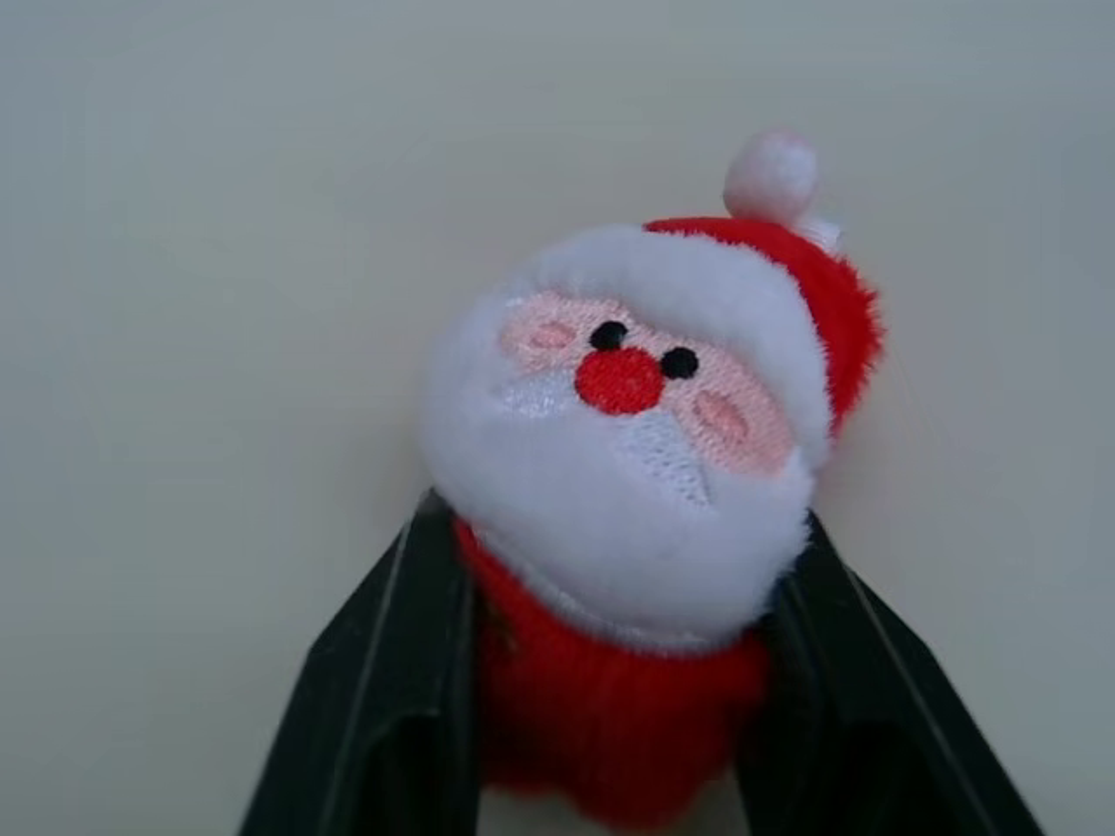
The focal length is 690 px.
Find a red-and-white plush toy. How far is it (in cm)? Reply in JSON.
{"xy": [636, 408], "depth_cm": 7.2}
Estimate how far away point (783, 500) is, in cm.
7.0
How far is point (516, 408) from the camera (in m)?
0.074
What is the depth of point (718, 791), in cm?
8.4
